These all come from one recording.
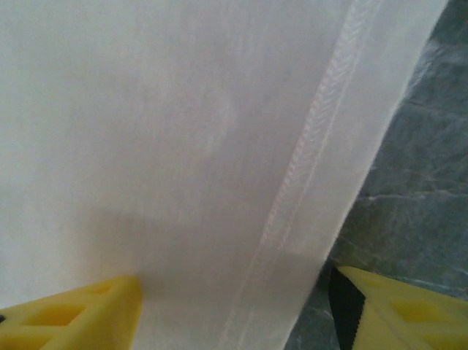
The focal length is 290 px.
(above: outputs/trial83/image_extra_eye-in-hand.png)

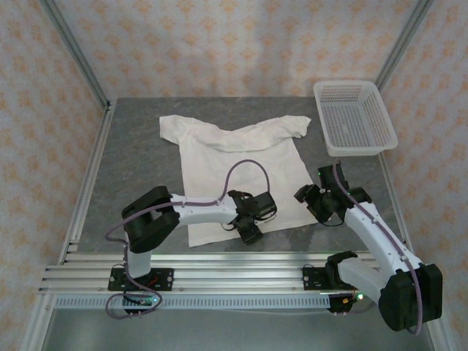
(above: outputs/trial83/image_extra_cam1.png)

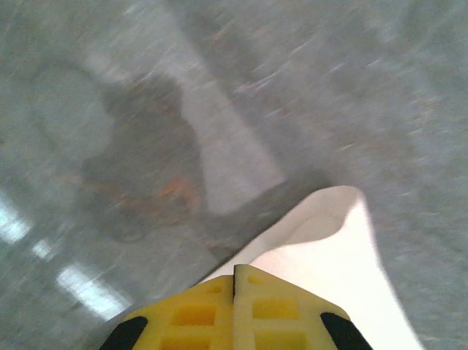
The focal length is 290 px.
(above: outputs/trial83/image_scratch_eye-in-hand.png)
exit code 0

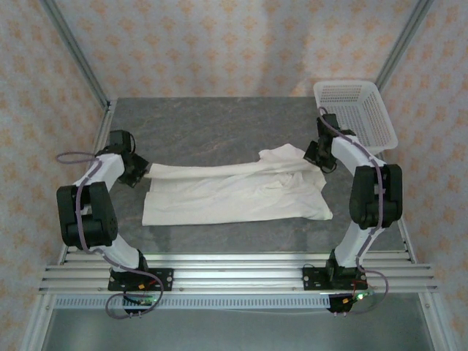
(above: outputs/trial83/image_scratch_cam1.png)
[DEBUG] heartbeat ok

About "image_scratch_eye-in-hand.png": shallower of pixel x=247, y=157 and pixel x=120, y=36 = pixel x=120, y=36
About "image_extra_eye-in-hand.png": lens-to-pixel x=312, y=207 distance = 88 mm
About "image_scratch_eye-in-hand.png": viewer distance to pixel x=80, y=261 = 126 mm
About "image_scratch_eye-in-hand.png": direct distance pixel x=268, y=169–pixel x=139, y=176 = 60 mm
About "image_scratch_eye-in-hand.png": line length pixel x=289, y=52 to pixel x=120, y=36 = 72 mm
